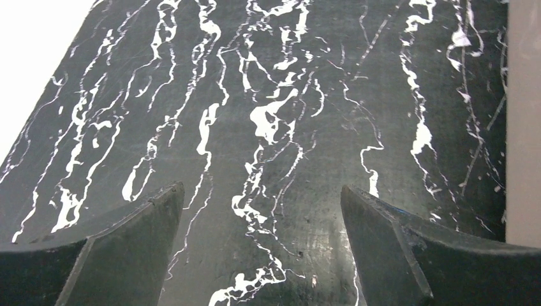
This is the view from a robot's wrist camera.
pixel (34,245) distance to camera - 6.5cm
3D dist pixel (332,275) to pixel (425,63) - 19.5cm
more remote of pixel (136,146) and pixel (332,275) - Pixel (136,146)
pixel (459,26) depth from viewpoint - 24.8cm
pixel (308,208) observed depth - 20.2cm
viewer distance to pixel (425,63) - 23.8cm
